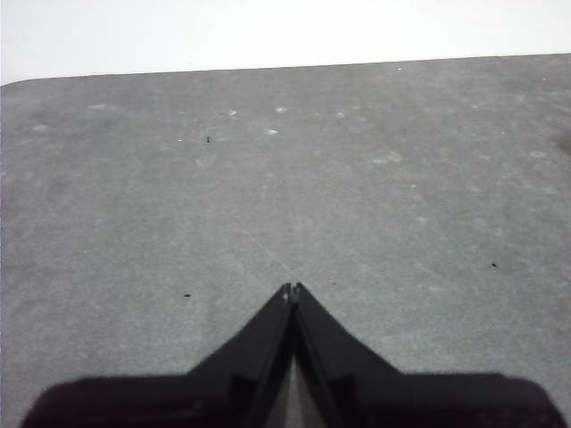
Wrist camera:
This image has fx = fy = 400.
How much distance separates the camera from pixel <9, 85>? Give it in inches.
approx. 25 inches
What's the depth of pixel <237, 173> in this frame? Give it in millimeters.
approx. 407 millimeters
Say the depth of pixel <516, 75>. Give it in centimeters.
approx. 65 centimeters
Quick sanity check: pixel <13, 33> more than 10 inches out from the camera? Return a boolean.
true
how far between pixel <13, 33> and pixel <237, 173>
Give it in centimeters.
approx. 49 centimeters
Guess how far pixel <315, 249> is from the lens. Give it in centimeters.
approx. 31 centimeters
